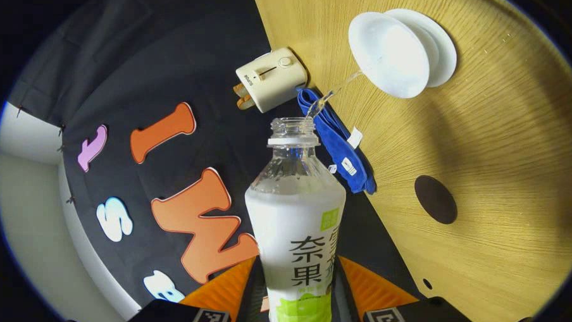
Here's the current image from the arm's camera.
far object the spot at pixel 394,126 vs the cream toaster near 271,79 ... cream toaster near 271,79
greater camera distance (the spot at pixel 181,99, the round dark coaster near 435,199) ... spot at pixel 181,99
extra camera distance the spot at pixel 178,207 compared to the spot at pixel 265,231 (cm) ... 50
the folded blue cloth near 337,145 depth (from camera) (cm) ... 50
the spot at pixel 250,181 range from camera (cm) ... 61
straight-line distance the folded blue cloth near 337,145 to the round dark coaster near 435,199 (cm) ... 30
depth reading for the spot at pixel 219,139 (cm) ... 65
